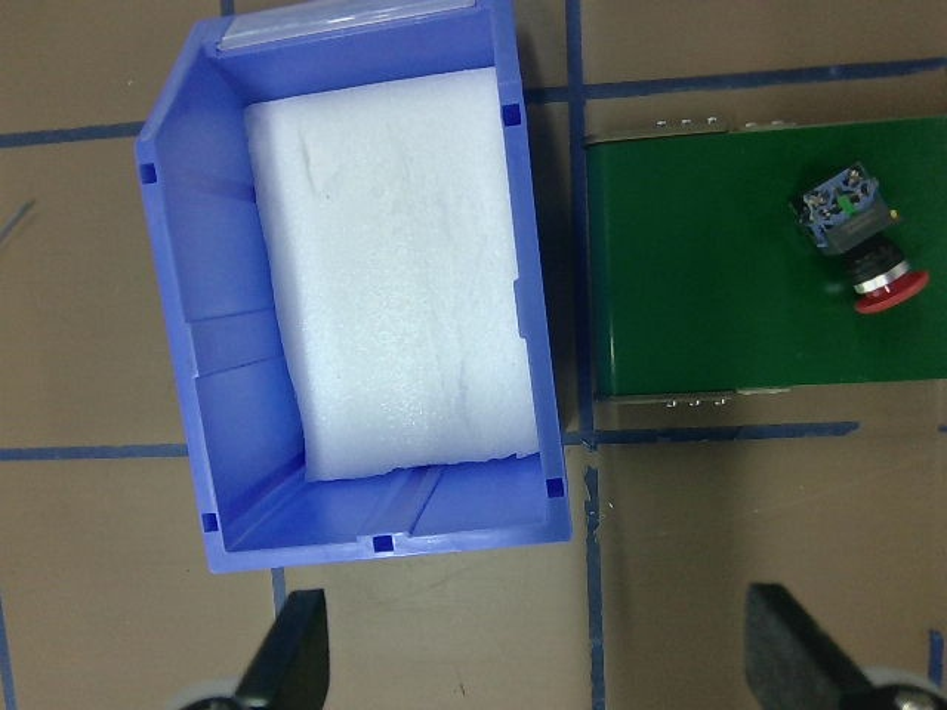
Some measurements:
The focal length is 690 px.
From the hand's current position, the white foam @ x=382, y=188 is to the left.
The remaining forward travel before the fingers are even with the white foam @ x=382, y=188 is 31 cm.
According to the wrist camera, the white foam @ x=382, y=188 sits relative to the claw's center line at 13 cm up.
